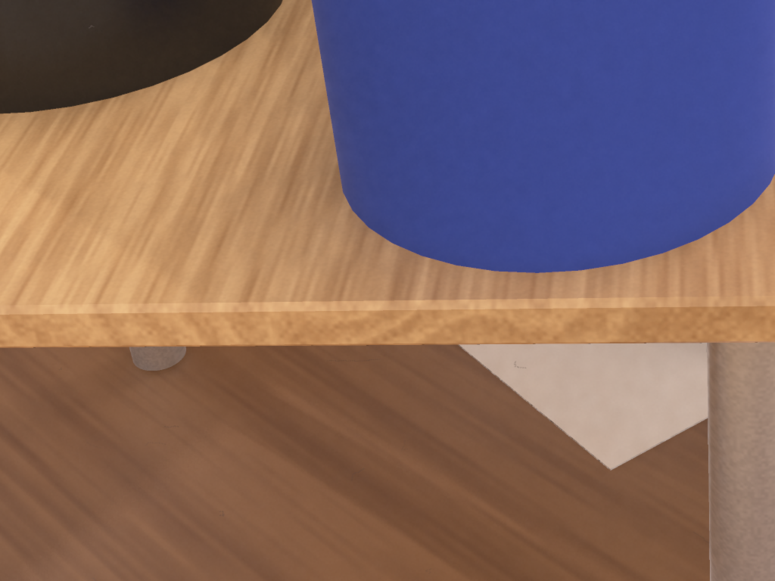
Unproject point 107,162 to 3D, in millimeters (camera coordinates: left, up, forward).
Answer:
(48, 22, 274)

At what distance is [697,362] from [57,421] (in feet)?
0.577

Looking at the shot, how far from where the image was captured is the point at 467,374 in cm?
43.7

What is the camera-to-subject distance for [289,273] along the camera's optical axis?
238 millimetres

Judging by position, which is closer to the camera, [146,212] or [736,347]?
[736,347]

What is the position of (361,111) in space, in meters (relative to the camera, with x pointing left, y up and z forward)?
(0.004, 0.026, 0.232)

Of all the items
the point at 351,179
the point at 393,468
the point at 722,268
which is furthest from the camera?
the point at 393,468

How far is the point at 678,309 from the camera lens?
8.72 inches

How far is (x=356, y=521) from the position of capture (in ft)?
1.295

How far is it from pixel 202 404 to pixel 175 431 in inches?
0.49

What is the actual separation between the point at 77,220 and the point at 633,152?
93mm

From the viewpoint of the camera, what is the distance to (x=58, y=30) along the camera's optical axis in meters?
0.285

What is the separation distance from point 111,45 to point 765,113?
0.120 metres

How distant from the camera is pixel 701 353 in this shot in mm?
431

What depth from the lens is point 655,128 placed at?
0.219 metres

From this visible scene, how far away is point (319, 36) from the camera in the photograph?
0.782ft

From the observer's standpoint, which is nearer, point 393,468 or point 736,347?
point 736,347

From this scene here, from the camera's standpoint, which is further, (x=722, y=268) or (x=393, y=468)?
(x=393, y=468)

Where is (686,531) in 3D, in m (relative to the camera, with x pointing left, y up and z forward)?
(-0.071, -0.057, 0.378)

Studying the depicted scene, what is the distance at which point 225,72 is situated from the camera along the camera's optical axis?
0.974ft

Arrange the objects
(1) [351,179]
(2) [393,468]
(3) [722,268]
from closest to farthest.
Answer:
(3) [722,268] < (1) [351,179] < (2) [393,468]

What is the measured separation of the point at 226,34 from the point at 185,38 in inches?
0.40

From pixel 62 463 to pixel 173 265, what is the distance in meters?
0.198
